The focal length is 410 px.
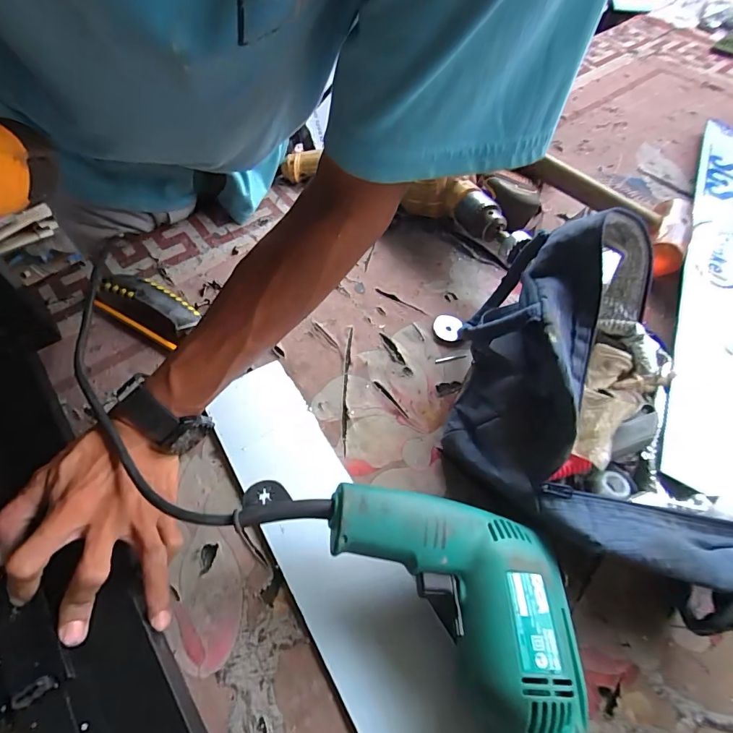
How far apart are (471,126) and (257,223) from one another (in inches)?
13.91

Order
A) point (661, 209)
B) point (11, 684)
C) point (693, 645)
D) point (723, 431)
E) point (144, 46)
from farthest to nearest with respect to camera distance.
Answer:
point (661, 209) → point (723, 431) → point (693, 645) → point (11, 684) → point (144, 46)

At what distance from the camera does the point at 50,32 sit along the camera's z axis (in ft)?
0.640

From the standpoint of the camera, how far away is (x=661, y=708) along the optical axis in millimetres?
262

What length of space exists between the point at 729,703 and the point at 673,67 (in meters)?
1.052

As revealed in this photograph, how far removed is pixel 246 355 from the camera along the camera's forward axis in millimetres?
314

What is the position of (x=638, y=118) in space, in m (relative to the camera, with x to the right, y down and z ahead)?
(0.469, -0.428, 0.704)

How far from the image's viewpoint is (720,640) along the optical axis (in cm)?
28.1

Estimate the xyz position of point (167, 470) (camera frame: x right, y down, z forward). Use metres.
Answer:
(-0.163, 0.085, 0.333)

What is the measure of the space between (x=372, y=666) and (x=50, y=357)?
401 millimetres

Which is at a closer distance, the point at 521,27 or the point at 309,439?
the point at 521,27

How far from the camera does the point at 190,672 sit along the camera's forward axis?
0.270 m

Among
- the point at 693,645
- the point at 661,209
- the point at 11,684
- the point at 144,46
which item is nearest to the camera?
the point at 144,46

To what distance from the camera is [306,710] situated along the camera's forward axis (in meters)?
0.260

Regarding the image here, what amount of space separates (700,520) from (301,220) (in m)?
0.351

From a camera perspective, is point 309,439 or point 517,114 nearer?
point 517,114

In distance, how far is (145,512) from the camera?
29.7 centimetres

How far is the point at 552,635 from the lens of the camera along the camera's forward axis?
0.239m

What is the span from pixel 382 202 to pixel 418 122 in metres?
0.064

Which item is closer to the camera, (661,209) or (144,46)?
(144,46)

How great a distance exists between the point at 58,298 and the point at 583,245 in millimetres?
520

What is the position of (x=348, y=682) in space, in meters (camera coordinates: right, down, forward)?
(-0.012, 0.206, 0.266)

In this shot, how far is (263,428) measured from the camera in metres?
0.367
